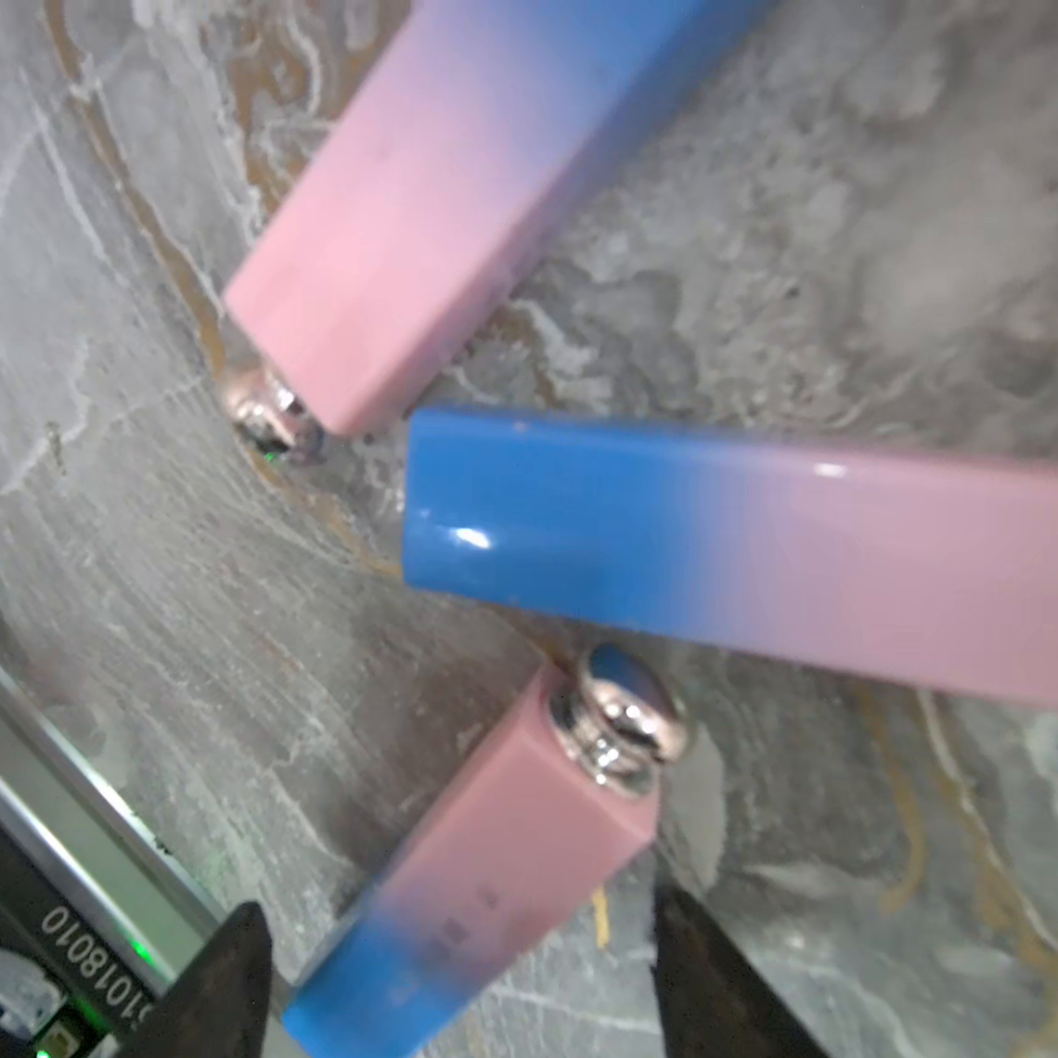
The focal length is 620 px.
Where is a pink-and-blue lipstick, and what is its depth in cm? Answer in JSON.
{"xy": [505, 829], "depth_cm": 7.6}
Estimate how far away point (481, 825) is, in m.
0.077
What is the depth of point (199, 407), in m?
0.093
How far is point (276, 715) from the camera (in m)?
0.105
